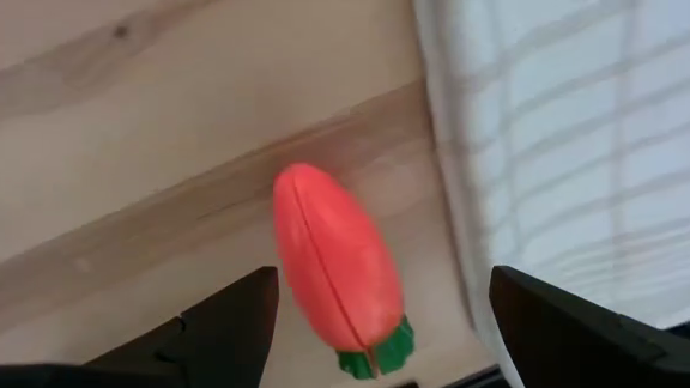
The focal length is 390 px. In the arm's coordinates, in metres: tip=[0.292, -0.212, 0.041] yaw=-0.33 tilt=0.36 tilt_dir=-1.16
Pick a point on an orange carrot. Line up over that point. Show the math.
Orange carrot: pixel (339, 274)
Spot straight below the gripper: (370, 247)
Gap right in the picture ≈ -0.012 m
Gap up in the picture ≈ -0.005 m
Picture right, in the arm's axes = (cos(yaw), sin(yaw)) = (cos(-0.33), sin(-0.33)) = (0.946, -0.324)
Picture up, in the arm's axes = (-sin(yaw), cos(yaw)) = (0.324, 0.946)
Move = gap right × picture right + gap up × picture up = -0.012 × (0.946, -0.324) + (-0.005) × (0.324, 0.946) = (-0.013, -0.001) m
Target = tip + move = (0.292, -0.212) + (-0.013, -0.001) = (0.279, -0.213) m
Distance to move = √((-0.013)² + (-0.001)²) = 0.013 m
Already lined up (within 0.02 m)? 0.013 < 0.02, so yes
